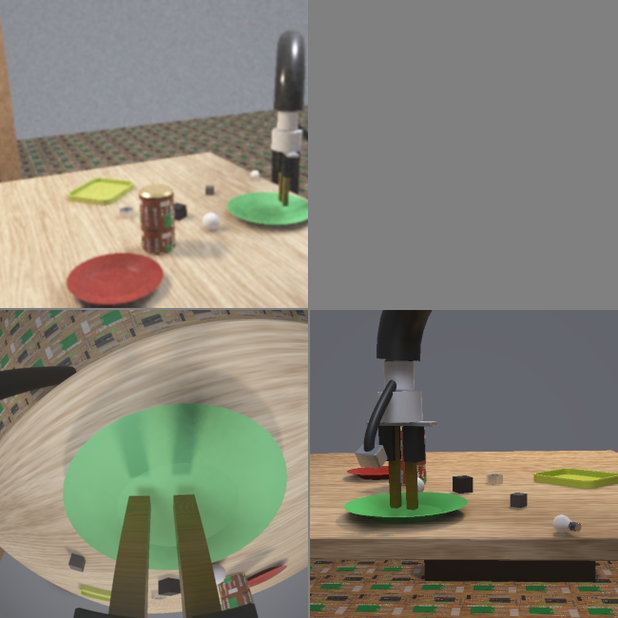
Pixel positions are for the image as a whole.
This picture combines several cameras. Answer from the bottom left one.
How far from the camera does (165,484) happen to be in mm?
111

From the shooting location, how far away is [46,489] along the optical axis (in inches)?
4.86

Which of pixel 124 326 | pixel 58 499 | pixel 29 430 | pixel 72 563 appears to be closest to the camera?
pixel 29 430

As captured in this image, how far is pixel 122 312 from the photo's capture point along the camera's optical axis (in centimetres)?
49.9

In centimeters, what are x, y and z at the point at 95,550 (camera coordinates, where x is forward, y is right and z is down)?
(17.9, -8.0, 11.5)

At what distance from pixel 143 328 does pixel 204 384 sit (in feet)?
2.488

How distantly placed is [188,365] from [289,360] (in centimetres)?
7.6

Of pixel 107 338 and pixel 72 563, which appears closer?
pixel 72 563

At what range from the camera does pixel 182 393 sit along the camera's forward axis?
0.271ft

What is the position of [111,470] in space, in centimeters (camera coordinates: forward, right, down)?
(9.7, -2.7, 0.4)

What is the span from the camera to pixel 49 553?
0.207 meters

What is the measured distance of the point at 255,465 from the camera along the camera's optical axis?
0.092 m

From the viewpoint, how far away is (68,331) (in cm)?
52.8

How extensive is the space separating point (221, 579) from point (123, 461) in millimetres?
220

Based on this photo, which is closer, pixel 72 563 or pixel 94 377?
pixel 94 377

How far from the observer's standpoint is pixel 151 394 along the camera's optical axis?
8.3 centimetres

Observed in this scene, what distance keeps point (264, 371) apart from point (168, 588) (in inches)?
12.21
